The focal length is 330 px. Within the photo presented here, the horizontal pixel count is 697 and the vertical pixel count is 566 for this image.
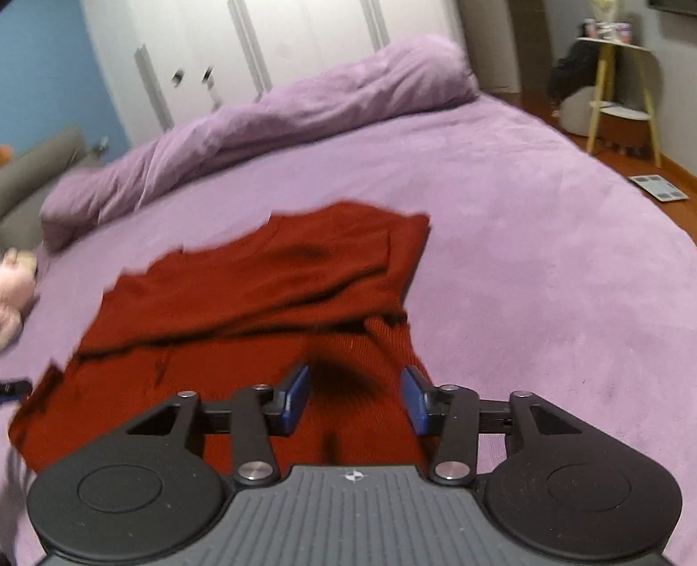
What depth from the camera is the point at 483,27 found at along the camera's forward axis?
2.513 metres

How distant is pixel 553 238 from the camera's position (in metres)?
0.266

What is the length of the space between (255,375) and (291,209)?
30.3cm

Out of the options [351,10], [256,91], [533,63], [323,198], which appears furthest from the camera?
[533,63]

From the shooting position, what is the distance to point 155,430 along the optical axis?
7.3cm

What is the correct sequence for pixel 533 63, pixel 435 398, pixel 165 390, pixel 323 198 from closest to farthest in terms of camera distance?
pixel 435 398 → pixel 165 390 → pixel 323 198 → pixel 533 63

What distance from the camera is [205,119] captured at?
0.836 m

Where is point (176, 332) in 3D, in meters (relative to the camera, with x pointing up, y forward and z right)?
(-0.046, 0.289, -0.166)

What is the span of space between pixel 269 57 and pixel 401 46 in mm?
1420

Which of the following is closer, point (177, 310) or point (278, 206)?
point (177, 310)

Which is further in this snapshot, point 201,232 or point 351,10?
point 351,10

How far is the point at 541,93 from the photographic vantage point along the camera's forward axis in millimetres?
2480

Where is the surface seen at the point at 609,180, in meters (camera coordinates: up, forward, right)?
(0.137, 0.318, 0.334)

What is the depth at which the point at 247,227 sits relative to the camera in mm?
480

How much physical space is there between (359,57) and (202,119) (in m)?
1.378

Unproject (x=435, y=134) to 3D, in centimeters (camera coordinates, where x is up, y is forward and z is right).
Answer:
(28.4, 57.5, 16.5)

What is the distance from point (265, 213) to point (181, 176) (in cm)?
57.1

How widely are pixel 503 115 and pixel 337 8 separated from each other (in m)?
1.675

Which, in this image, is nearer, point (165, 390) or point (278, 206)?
point (165, 390)

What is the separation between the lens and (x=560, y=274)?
0.227 metres

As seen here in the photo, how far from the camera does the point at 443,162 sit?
0.453m

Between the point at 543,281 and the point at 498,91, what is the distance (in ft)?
12.336

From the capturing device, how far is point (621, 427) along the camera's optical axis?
119 mm
